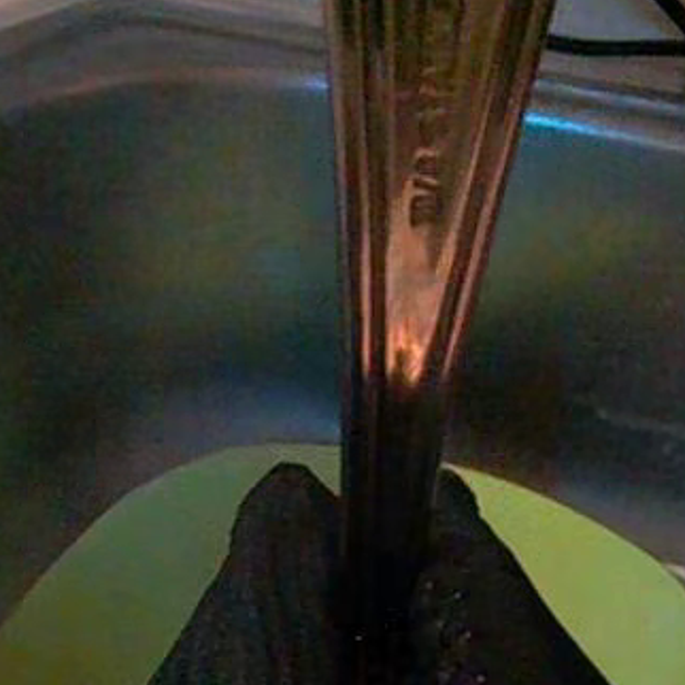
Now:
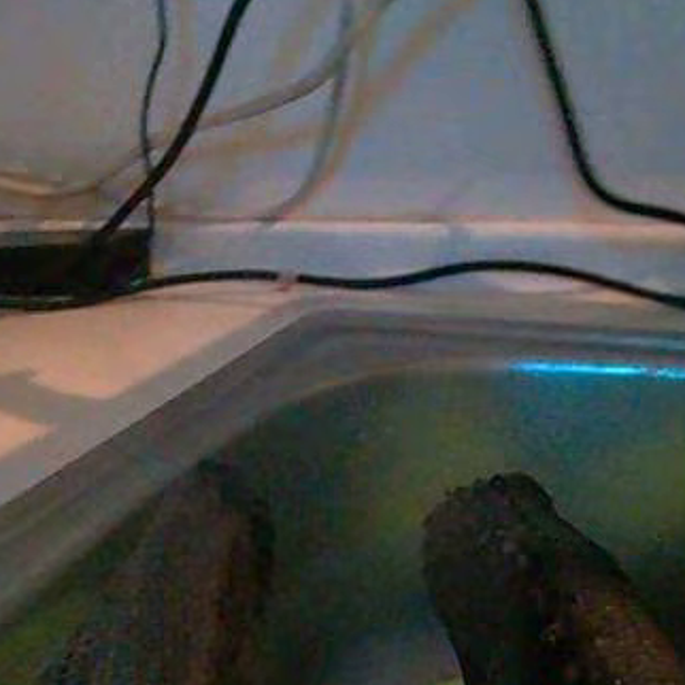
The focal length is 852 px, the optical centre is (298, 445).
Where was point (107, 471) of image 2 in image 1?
out of view
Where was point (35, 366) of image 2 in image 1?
out of view
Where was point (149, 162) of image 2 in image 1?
out of view
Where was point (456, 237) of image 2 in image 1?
out of view
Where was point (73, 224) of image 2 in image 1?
out of view
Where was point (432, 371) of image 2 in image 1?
[241, 82]
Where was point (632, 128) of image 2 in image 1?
out of view
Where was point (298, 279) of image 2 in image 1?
out of view
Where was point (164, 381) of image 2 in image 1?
out of view
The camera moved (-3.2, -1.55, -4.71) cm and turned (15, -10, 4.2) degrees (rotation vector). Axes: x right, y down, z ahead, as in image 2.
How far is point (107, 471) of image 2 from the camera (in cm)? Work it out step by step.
In image 1: out of view, so can't triangulate
Depth by eye ≈ 30.2 cm
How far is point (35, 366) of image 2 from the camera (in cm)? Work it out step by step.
In image 1: out of view, so can't triangulate
Depth by eye ≈ 41.7 cm
